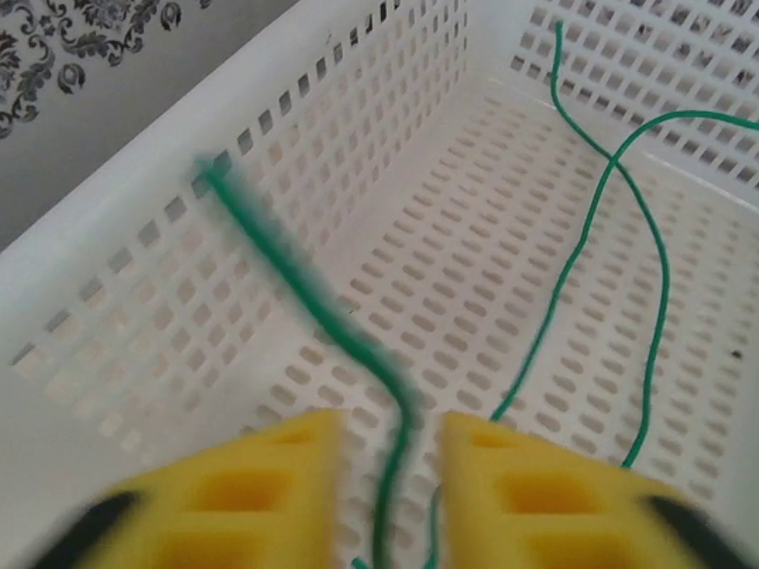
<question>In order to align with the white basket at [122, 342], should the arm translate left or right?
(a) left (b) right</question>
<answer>(a)</answer>
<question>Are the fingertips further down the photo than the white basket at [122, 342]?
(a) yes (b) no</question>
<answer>(a)</answer>
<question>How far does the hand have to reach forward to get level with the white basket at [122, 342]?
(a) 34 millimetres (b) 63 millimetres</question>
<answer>(b)</answer>
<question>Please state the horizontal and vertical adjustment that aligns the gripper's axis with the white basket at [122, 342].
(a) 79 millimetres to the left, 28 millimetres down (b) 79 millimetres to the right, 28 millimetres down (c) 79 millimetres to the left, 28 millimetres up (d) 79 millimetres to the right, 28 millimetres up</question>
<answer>(a)</answer>
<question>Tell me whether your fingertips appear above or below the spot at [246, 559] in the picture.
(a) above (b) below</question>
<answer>(a)</answer>
